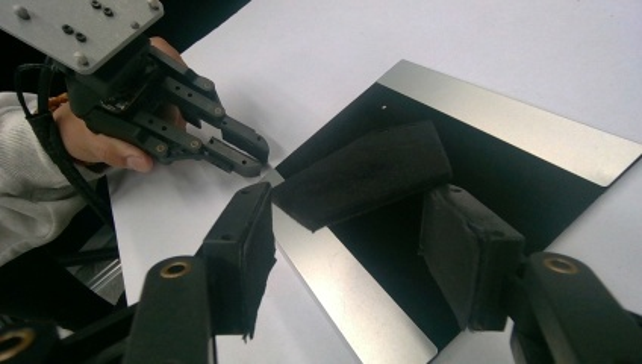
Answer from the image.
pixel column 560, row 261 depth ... 6 cm.
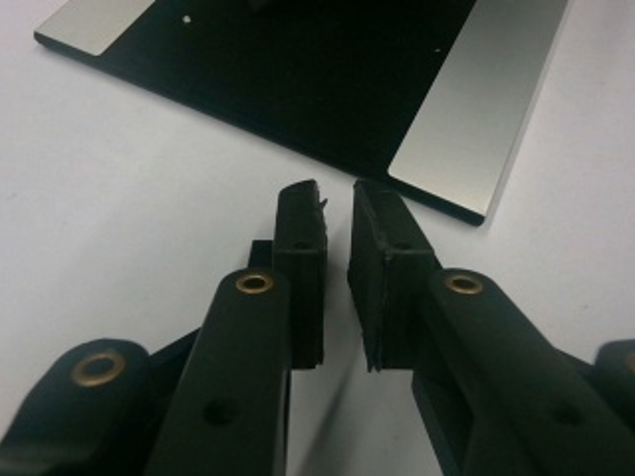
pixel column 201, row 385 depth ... 5 cm.
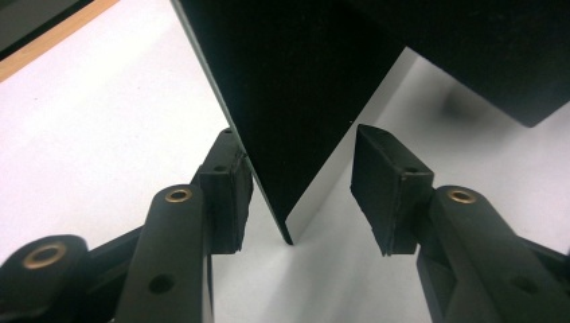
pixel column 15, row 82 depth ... 26 cm.
